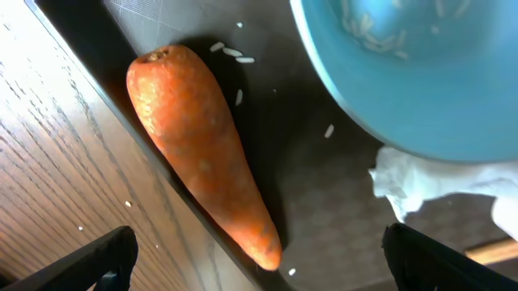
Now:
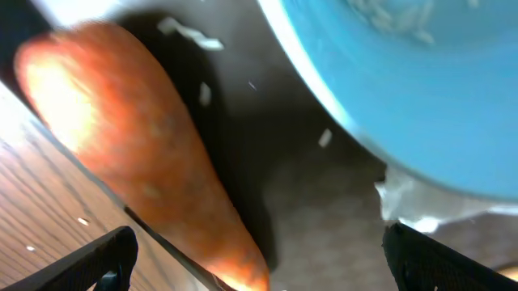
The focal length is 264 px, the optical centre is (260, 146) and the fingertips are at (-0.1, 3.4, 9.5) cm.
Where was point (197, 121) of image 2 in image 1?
[232, 118]
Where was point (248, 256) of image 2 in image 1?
[268, 227]
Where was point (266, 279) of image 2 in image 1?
[280, 252]
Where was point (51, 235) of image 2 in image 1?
[99, 216]
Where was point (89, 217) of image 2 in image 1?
[133, 199]
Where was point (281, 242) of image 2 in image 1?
[291, 221]
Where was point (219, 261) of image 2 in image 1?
[246, 227]
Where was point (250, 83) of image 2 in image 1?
[272, 89]
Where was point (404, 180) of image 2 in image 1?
[390, 164]
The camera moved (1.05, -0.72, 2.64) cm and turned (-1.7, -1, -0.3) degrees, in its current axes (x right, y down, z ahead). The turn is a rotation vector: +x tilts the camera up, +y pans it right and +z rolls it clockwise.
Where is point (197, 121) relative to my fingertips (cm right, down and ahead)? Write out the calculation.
Same point in image 1: (232, 118)
Lens distortion: small
With the camera's turn undone = (232, 118) rotated by (1.7, 1, 0.3) degrees = (237, 110)
Parallax in x = 237 − 197 = 40 px
Pixels from centre = 237 − 260 = -23 px
Depth = (focal length × move right − pixels from centre × move ahead) ÷ parallax = (264 × 1.05 − (-23) × 2.64) ÷ 40 = (277.2 − (-60.72)) ÷ 40 = 337.92 ÷ 40 = 8.4 cm
Right of the camera = (x − centre x) × depth ÷ focal length = (197 − 260) × 8.4 ÷ 264 = -2.0 cm
Down from the camera = (y − centre y) × depth ÷ focal length = (121 − 146) × 8.4 ÷ 264 = -0.8 cm
From the fingertips = (right, down, depth) − fingertips = (-2.0, -0.8, 8.4) − (-0.1, 3.4, 9.5) = (-1.9, -4.2, -1.1) cm
Between the fingers? no
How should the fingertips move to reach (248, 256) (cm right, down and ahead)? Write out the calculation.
Same point in image 1: (268, 227)
Lens distortion: small
With the camera's turn undone = (268, 227) rotated by (1.7, 1, 0.3) degrees = (272, 219)
Parallax in y = 219 − 256 = -37 px
Pixels from centre = 219 − 146 = 73 px
Depth = (focal length × move down − pixels from centre × move ahead) ÷ parallax = (264 × (-0.72) − 73 × 2.64) ÷ (-37) = (-190.08 − 192.72) ÷ (-37) = -382.8 ÷ (-37) = 10.3 cm
Right of the camera = (x − centre x) × depth ÷ focal length = (248 − 260) × 10.3 ÷ 264 = -0.5 cm
Down from the camera = (y − centre y) × depth ÷ focal length = (256 − 146) × 10.3 ÷ 264 = 4.3 cm
From the fingertips = (right, down, depth) − fingertips = (-0.5, 4.3, 10.3) − (-0.1, 3.4, 9.5) = (-0.4, 0.9, 0.8) cm
Between the fingers? maybe
